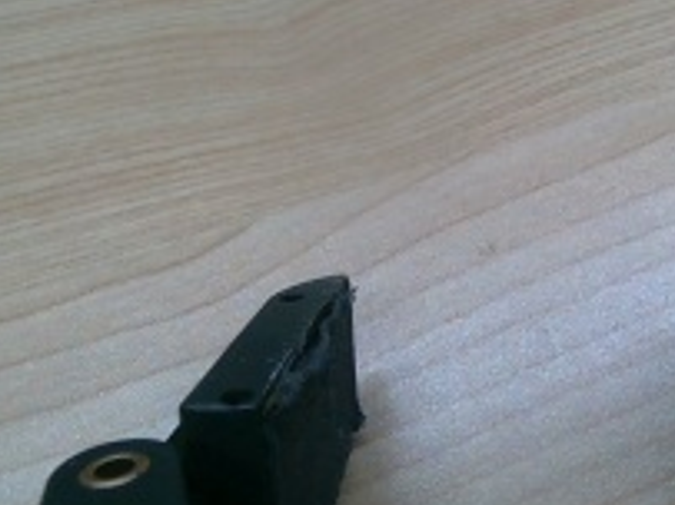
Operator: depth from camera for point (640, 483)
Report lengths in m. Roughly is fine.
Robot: 0.09
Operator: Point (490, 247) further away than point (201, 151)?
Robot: No.
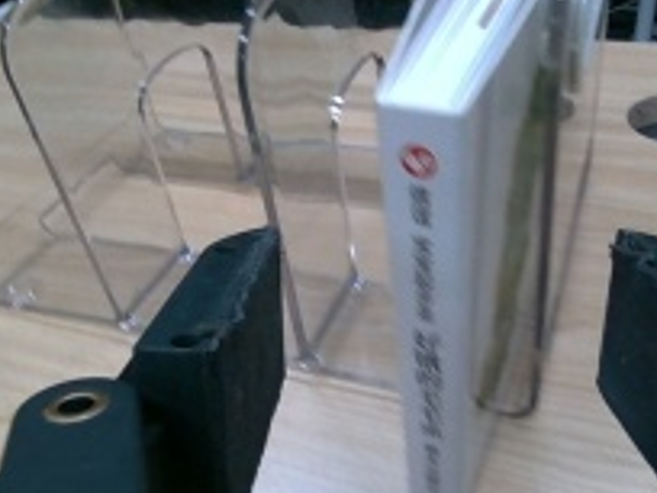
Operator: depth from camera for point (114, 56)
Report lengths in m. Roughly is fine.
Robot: 0.25
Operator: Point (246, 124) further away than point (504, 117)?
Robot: Yes.
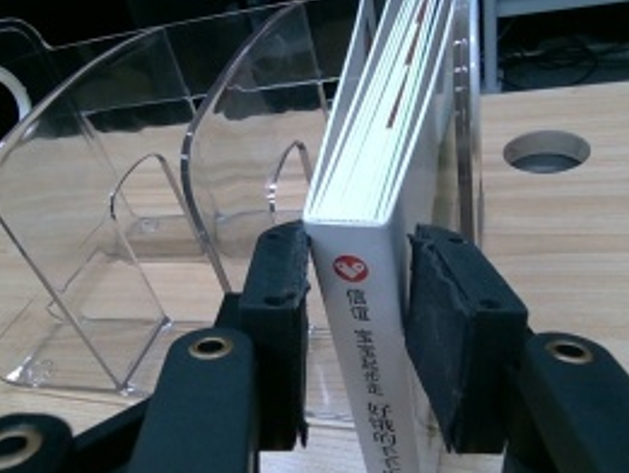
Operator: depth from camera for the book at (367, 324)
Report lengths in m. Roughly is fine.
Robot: 0.11
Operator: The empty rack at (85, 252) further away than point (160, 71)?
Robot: No.
